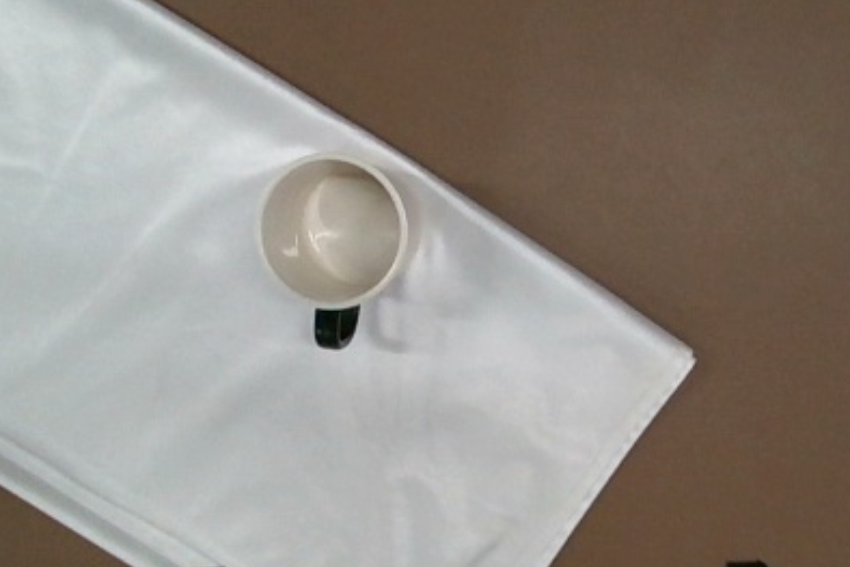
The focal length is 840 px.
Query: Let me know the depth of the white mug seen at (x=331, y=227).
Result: Roughly 59.2 centimeters.
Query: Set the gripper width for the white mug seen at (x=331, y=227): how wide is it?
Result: Roughly 9.9 centimeters.
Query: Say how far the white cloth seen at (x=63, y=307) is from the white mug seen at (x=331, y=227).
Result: Somewhere around 20.4 centimeters.
